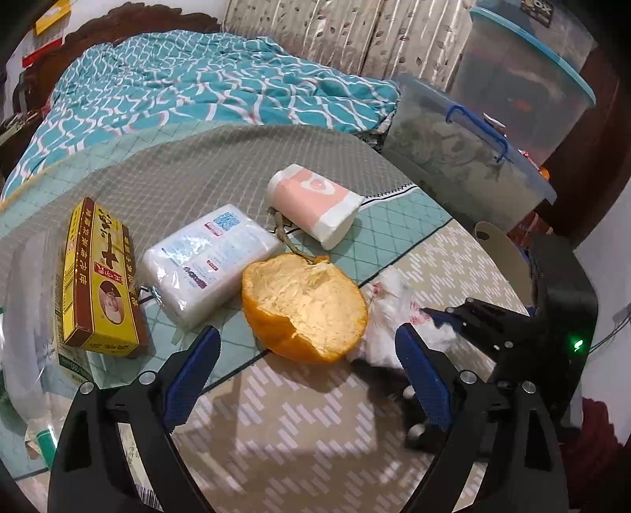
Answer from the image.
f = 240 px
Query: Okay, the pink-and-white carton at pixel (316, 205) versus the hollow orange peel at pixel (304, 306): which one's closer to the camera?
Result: hollow orange peel
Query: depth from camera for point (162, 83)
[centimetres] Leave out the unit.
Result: 56.3
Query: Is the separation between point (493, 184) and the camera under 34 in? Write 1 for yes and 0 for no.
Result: 1
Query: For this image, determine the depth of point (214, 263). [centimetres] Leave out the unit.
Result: 15.8
